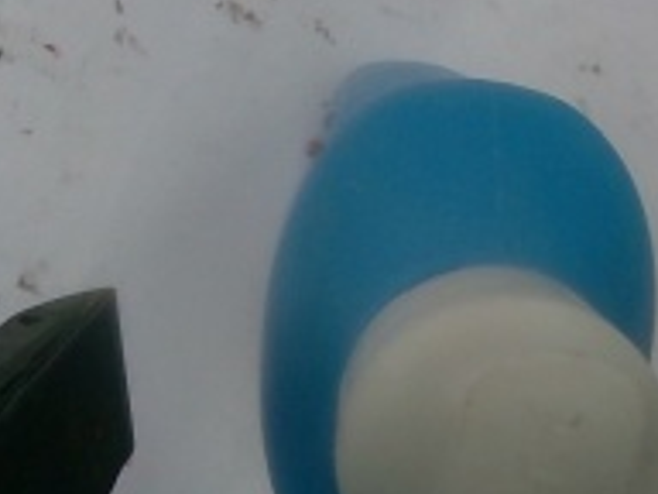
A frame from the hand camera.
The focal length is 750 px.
Tell me how far into the scene pixel 639,457 sits, measured from the camera.
60 mm.
What is the direct line distance between pixel 467,324 and pixel 604,49?
205 mm.
Checking: how far is pixel 200,283 from pixel 217,245?
15 mm.
What distance separates pixel 200,283 from the camera?
260 mm.
How far from the camera would you say pixel 217,245 is?
257 mm.
